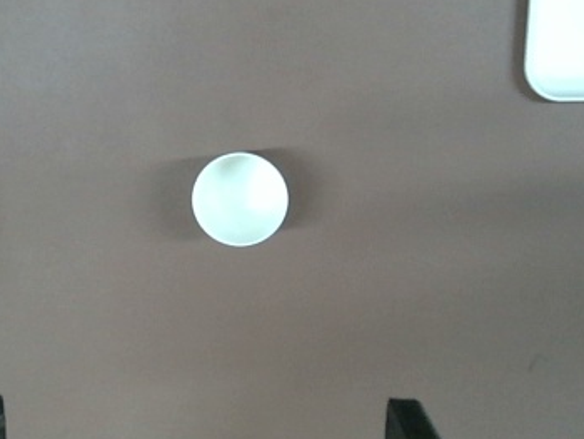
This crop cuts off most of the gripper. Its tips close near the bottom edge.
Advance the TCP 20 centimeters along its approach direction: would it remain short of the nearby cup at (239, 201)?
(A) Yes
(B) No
A
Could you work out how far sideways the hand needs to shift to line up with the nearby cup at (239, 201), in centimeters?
right 1.3 centimeters
